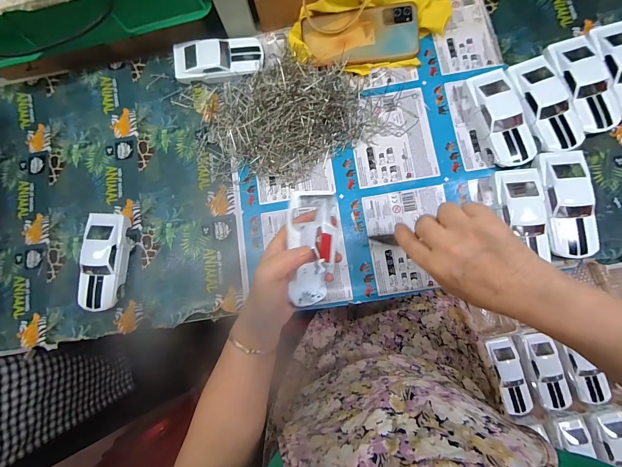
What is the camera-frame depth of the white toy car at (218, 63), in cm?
43.2
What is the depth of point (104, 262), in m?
0.395
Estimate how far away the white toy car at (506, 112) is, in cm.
39.0
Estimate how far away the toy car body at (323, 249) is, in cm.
33.3
